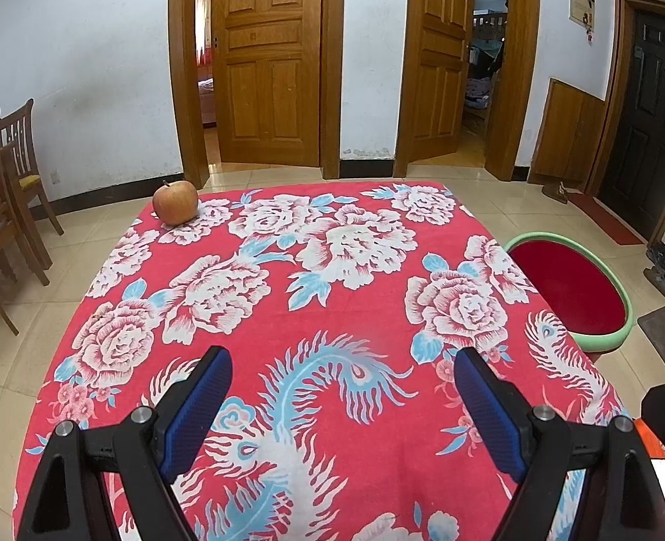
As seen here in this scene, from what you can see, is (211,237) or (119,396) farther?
(211,237)

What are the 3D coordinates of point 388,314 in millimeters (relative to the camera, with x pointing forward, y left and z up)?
(289, -53, -42)

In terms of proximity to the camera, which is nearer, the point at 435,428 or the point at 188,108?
the point at 435,428

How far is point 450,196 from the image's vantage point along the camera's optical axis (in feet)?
1.65

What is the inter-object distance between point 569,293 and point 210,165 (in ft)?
7.65

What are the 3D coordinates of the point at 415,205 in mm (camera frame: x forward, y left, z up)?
(468, -130, 101)

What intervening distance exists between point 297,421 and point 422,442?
0.300ft

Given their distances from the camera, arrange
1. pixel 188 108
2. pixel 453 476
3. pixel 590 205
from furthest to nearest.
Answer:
1. pixel 590 205
2. pixel 188 108
3. pixel 453 476

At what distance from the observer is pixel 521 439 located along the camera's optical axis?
0.195ft

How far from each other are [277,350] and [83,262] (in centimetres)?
160.5

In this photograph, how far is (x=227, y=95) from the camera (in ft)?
6.06

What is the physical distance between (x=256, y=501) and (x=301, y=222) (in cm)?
34.2

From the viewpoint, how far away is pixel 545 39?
1312 mm

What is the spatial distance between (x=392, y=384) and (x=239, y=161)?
2248 mm

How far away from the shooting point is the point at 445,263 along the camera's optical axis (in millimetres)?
355

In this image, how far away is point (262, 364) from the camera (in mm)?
246

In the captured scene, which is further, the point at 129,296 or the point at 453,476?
the point at 129,296

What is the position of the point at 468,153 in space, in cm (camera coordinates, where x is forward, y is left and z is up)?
(249.0, -123.2, 106.0)

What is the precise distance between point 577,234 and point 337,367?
1.99 m

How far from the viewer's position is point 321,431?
201 millimetres

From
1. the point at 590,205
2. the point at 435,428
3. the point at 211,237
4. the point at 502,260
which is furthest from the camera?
the point at 590,205

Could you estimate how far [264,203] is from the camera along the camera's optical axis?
0.47 meters

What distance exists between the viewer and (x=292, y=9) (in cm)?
139.8
